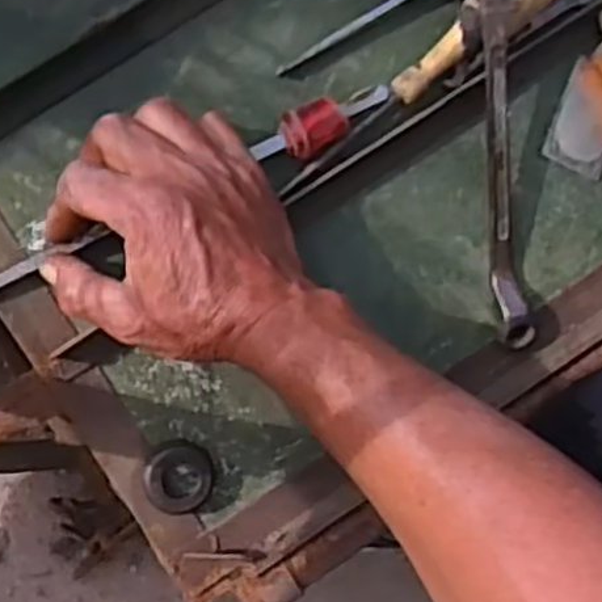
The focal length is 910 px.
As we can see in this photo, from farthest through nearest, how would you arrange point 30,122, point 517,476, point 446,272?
1. point 446,272
2. point 30,122
3. point 517,476

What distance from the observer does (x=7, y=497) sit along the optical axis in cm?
73.5

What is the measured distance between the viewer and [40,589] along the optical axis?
73.0cm

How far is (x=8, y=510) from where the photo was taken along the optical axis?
0.734 metres

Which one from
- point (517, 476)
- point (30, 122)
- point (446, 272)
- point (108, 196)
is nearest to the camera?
point (517, 476)

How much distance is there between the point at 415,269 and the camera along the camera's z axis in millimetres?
522

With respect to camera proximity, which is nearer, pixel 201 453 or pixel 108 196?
pixel 108 196

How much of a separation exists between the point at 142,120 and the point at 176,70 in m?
0.051

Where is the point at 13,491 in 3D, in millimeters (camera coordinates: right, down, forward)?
(-241, 160, 737)

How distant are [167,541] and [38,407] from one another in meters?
0.103

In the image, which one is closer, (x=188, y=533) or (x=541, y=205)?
(x=188, y=533)

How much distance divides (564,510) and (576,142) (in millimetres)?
278

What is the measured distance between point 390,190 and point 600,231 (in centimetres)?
13.4

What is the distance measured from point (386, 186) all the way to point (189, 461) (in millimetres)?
186

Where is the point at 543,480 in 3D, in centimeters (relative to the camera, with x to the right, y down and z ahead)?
(8.9, 6.7, 34.0)

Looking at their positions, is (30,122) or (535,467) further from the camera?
(30,122)

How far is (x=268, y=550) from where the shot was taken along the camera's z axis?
49.4cm

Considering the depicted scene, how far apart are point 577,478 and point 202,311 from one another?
0.175 metres

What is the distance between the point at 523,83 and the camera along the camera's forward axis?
1.773 feet

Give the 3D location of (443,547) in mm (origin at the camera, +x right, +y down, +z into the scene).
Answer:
(54, 94, 345)

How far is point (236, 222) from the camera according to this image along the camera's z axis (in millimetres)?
429

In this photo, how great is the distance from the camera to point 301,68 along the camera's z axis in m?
0.497

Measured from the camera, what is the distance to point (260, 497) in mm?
503
